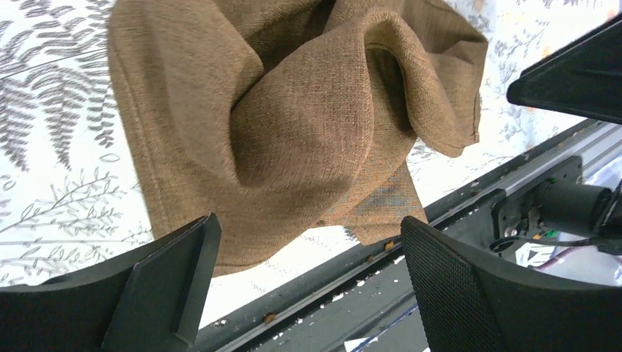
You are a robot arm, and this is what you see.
### Find: distance between gripper tips and the fabric at pixel [282, 94].
0.060 metres from the fingertips.

